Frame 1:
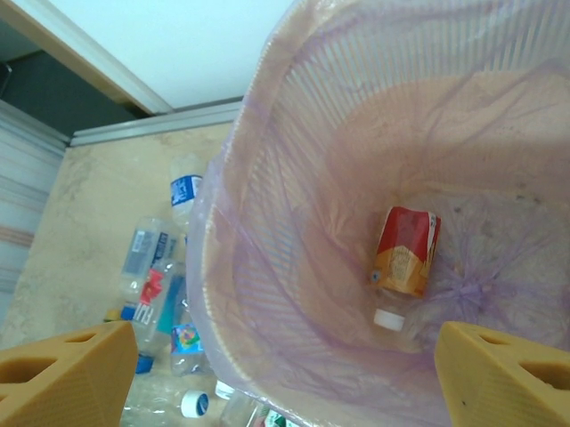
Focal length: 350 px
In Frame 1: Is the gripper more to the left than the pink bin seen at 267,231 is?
no
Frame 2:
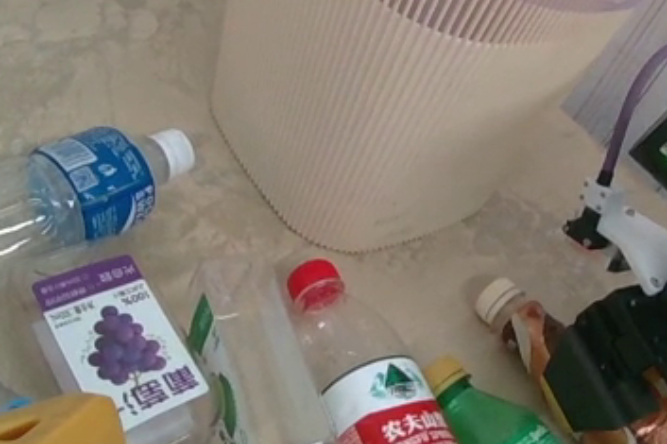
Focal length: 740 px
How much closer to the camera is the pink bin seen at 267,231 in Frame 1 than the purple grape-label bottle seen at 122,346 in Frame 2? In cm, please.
15.9 cm
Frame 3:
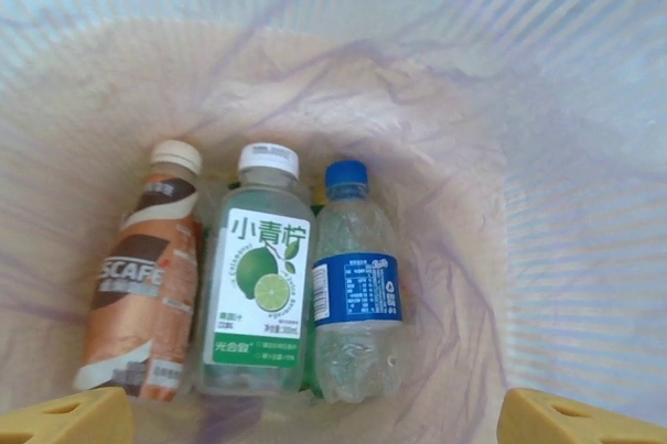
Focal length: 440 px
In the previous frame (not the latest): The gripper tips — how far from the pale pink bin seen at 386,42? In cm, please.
31.4 cm
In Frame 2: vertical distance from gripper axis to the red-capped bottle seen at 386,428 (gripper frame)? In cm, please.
20.7 cm down
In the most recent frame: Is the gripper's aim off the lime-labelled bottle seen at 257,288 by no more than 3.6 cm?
no
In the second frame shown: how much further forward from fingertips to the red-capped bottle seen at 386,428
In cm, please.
19.4 cm
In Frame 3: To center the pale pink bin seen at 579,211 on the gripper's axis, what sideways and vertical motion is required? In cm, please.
9.3 cm right, 1.7 cm up
